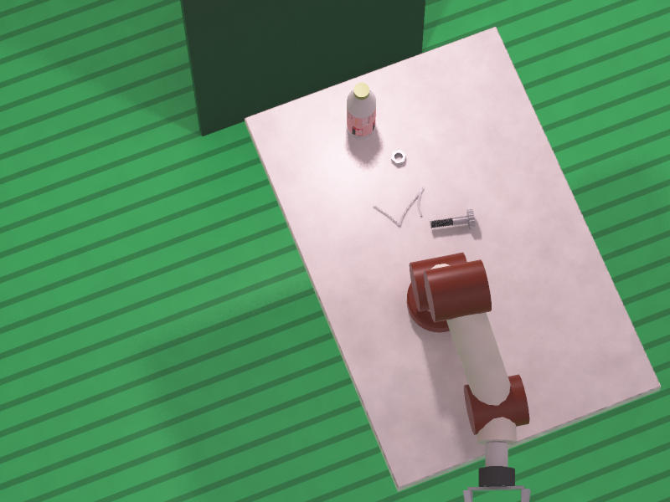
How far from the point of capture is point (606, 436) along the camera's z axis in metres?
5.471

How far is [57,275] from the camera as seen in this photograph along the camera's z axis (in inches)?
220.69

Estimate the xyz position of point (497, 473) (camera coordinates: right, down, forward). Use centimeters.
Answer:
(29.4, 40.3, 440.3)

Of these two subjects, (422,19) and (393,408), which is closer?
(393,408)

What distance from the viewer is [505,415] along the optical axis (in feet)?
14.514

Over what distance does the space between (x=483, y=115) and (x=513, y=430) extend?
0.687m

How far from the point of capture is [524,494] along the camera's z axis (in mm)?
4403

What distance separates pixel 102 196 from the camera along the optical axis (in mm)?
5671

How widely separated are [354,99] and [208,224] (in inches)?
42.99

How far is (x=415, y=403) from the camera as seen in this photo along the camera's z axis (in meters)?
4.587

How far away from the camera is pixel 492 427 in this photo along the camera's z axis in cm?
442.1

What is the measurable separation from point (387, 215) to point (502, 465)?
578 millimetres

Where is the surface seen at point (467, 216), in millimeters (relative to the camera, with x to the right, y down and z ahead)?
(255, -67, 4686)

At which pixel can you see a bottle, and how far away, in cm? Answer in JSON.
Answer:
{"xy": [361, 111], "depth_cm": 464.5}

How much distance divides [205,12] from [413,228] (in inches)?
29.45

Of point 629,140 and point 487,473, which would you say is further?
point 629,140

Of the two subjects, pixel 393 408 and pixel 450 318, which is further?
pixel 393 408

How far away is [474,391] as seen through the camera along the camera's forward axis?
4.415 meters
